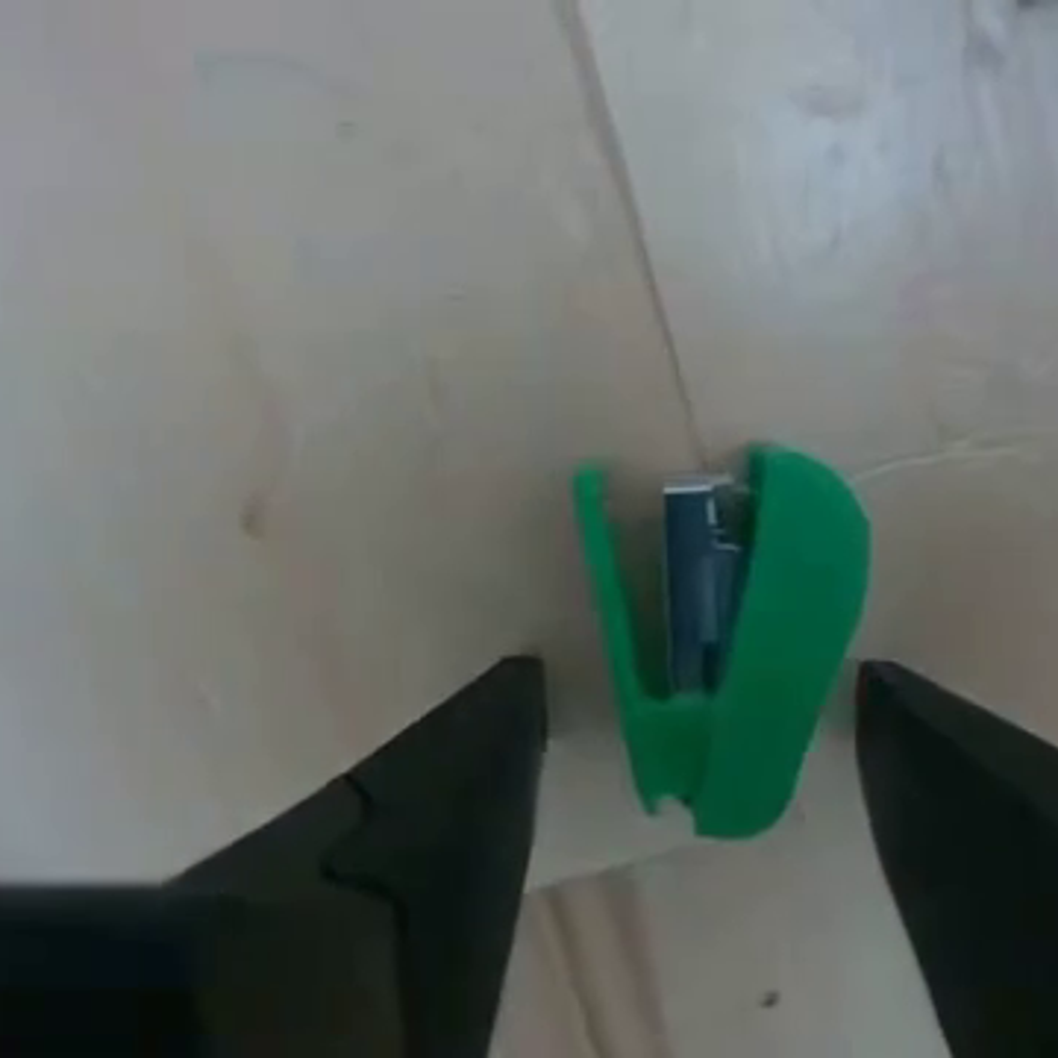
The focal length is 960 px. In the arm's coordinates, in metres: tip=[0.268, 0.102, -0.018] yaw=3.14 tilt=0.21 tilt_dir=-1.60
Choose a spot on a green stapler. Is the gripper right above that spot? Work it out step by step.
Green stapler: at (730, 636)
Spot straight below the gripper: (705, 694)
Error right in the image ≈ 0.001 m
Error up in the image ≈ 0.011 m
Image right, in the arm's axes = (cos(yaw), sin(yaw)) = (cos(3.14), sin(3.14)) = (-1.000, 0.002)
Image up, in the arm's axes = (-sin(yaw), cos(yaw)) = (-0.002, -1.000)
Move = error right × image right + error up × image up = 0.001 × (-1.000, 0.002) + 0.011 × (-0.002, -1.000) = (-0.001, -0.011) m
Goal = tip + move = (0.268, 0.102) + (-0.001, -0.011) = (0.267, 0.091) m
Length of the move = √((-0.001)² + (-0.011)²) = 0.011 m
Lined up (within 0.02 m)? 0.011 < 0.02, so yes
